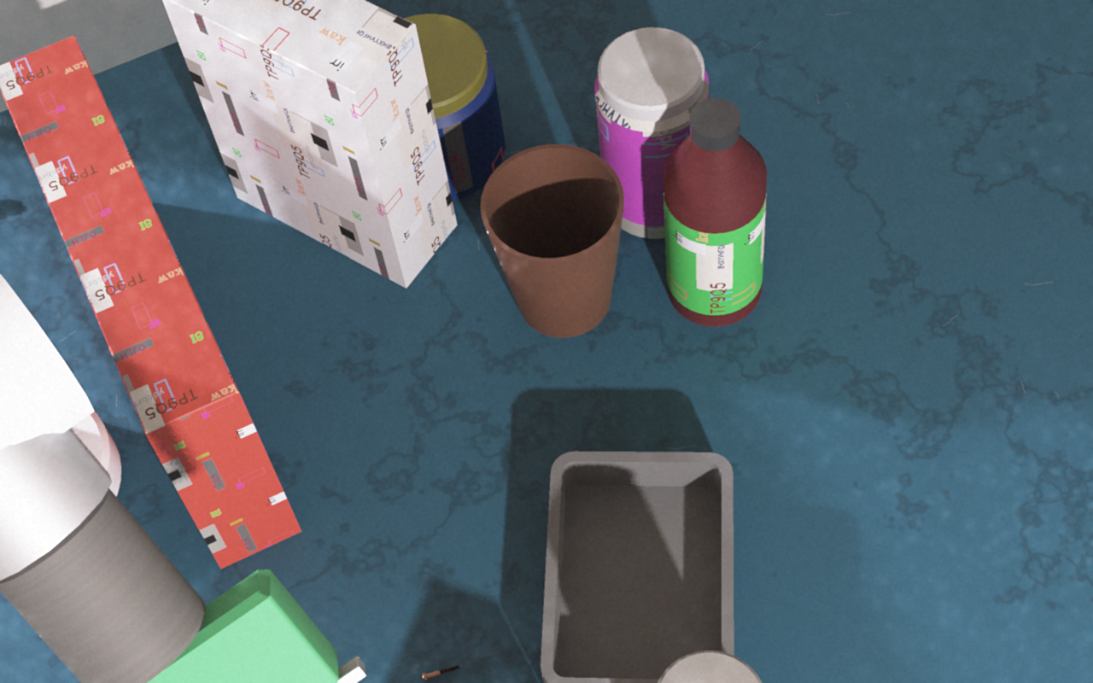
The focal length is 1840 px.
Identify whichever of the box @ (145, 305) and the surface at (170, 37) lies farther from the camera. The surface at (170, 37).
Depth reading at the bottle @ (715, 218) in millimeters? It's about 1129 mm away.
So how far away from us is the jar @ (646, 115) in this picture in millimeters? Somewhere near 1158 mm.
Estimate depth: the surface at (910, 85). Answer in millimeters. Roughly 1329 mm.
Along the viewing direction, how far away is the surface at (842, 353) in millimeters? It's about 1220 mm away.
